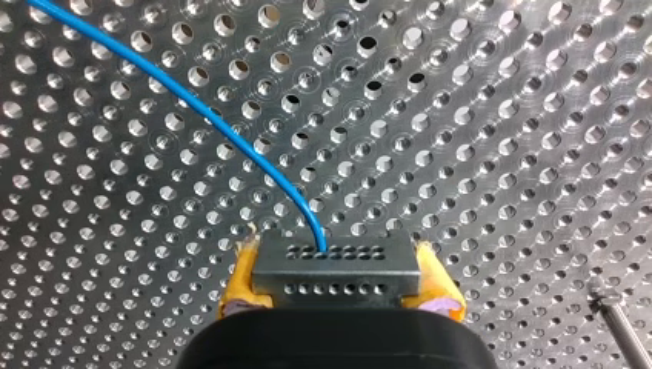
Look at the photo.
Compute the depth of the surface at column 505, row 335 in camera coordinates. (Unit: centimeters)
Estimated at 30.9 centimeters.
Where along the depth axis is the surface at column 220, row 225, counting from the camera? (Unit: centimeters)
Estimated at 26.9 centimeters.
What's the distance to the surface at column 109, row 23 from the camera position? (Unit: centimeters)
Roughly 20.8 centimeters.
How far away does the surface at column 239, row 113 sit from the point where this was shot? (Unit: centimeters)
It's roughly 22.8 centimeters from the lens.
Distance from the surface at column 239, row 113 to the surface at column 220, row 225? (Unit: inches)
Approximately 2.9 inches.
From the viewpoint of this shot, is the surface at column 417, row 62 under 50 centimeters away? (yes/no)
Yes.
